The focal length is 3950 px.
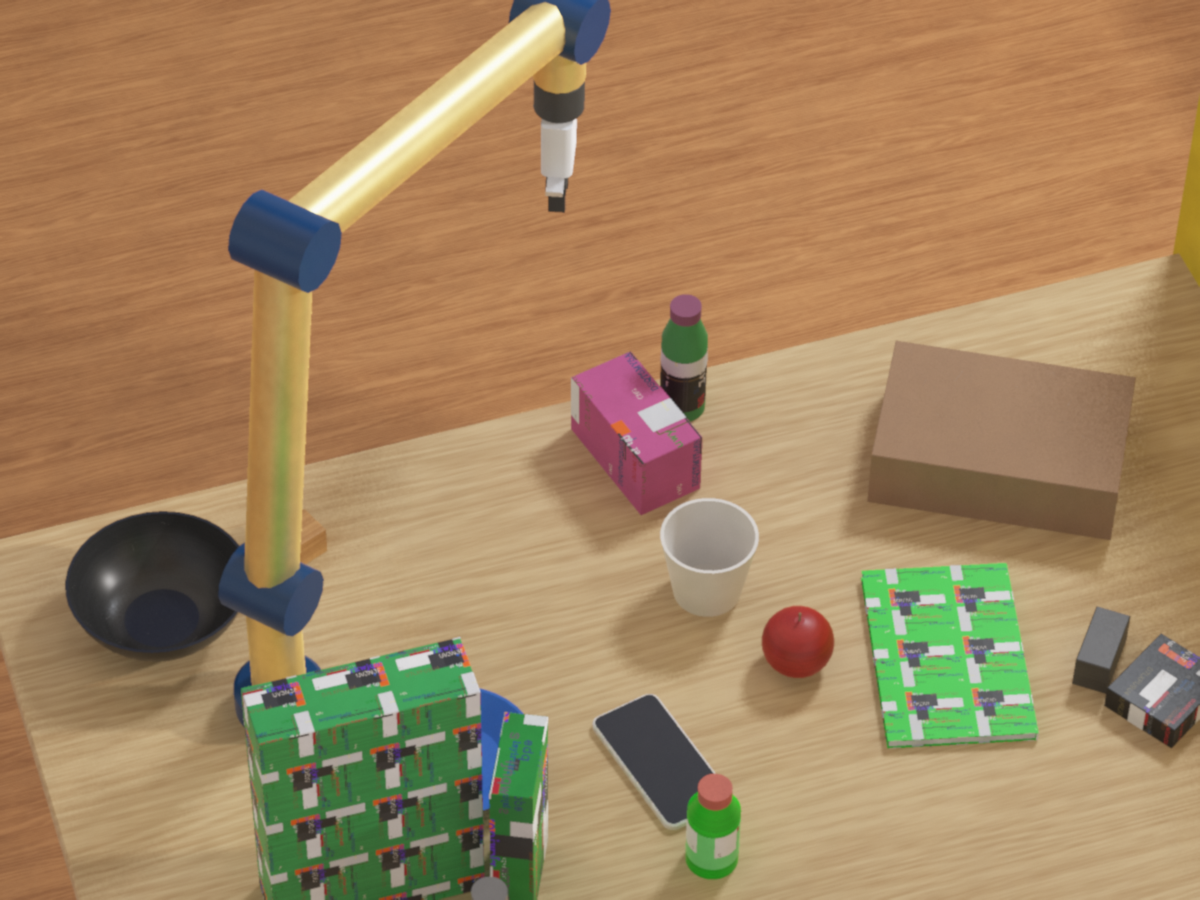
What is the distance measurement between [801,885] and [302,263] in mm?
738

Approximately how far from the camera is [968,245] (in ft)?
15.96

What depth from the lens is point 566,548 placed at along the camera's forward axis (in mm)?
3731

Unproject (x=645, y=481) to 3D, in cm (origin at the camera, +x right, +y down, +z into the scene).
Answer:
(4.3, 3.0, 372.4)

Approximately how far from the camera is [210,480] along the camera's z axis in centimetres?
460.0

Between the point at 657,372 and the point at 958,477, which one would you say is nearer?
the point at 958,477

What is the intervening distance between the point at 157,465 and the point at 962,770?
1376 mm

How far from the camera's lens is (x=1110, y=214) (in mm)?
4904

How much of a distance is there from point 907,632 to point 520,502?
15.61 inches

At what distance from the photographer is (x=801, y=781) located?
3.55m

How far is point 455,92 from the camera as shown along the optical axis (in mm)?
3377

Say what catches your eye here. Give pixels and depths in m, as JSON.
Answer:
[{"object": "cup", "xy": [708, 554], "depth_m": 3.708}, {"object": "phone", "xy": [654, 756], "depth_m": 3.559}]

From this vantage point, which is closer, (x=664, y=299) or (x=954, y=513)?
(x=954, y=513)

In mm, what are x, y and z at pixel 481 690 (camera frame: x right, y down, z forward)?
(-108, 219, 3590)

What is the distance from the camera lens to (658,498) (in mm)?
3755

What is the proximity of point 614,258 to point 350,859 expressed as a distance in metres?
1.60

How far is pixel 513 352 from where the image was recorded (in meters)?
4.74
